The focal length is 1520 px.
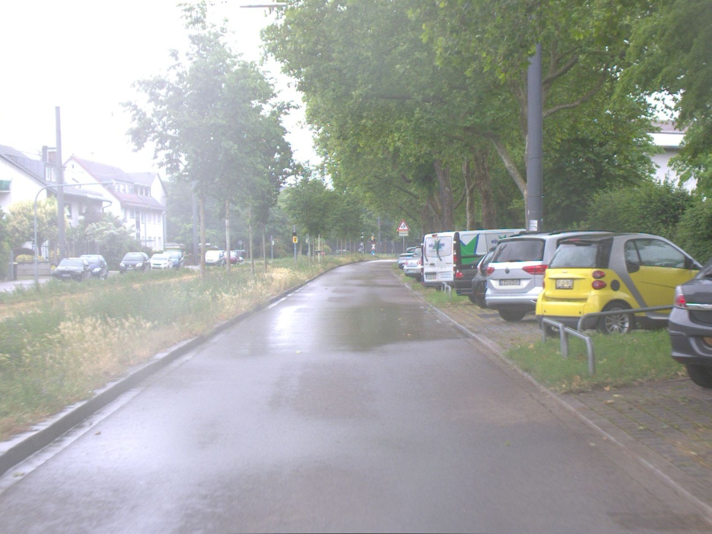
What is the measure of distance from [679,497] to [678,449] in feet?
5.97

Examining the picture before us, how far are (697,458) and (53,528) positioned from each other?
460cm

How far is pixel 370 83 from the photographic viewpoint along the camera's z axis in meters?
47.7

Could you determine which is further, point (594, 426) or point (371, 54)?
point (371, 54)

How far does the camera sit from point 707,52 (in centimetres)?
2856

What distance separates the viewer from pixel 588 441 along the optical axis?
454 inches

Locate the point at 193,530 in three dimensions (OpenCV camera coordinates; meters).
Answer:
(-0.86, 1.38, 8.04)

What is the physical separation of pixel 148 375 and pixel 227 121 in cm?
1675

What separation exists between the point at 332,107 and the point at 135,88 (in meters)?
24.2

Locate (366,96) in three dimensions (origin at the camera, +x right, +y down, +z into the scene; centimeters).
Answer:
(35, -536, 4816)

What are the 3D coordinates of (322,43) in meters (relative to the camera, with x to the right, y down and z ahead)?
(-1.05, -6.89, 47.38)

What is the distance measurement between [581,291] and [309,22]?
81.1 ft

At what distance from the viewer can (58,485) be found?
31.4 feet

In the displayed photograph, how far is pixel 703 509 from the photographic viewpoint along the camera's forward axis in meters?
8.71

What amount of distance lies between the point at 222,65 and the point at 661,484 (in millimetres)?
24583

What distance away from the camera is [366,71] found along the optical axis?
155 feet

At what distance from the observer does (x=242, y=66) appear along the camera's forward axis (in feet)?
110

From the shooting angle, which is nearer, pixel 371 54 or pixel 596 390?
pixel 596 390

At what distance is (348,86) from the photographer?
155ft

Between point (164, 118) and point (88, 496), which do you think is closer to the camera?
point (88, 496)

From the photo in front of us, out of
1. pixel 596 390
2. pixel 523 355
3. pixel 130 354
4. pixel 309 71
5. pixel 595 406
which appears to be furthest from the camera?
pixel 309 71

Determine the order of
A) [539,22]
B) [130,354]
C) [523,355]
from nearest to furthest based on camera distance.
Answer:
1. [130,354]
2. [523,355]
3. [539,22]

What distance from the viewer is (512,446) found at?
11245mm
